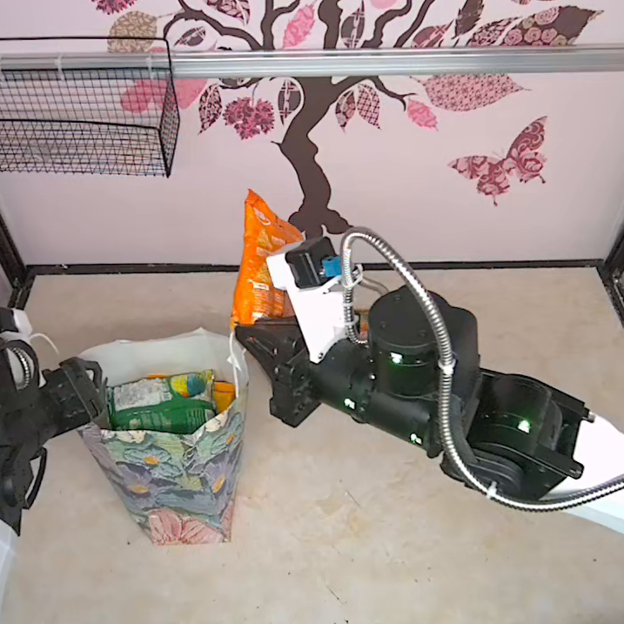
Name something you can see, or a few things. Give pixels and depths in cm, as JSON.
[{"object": "black wire basket", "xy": [13, 103], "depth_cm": 96.1}]
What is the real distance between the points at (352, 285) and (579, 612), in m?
0.647
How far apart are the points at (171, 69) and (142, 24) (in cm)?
7.2
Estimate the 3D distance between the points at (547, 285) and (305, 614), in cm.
76.3
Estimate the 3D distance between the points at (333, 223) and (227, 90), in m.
0.329
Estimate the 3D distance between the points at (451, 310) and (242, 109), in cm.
71.9
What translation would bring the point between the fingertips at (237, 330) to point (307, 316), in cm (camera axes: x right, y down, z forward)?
6.2, -1.1, -9.2
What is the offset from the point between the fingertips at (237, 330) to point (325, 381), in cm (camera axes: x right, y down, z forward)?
7.7, 4.0, -7.9
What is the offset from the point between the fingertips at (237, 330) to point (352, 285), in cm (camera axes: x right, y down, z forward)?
9.5, -3.4, -11.2
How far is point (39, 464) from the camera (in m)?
0.628
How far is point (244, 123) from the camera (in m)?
1.047
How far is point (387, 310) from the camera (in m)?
0.430
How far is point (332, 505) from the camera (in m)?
0.925
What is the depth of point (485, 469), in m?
0.424
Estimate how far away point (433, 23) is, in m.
0.930
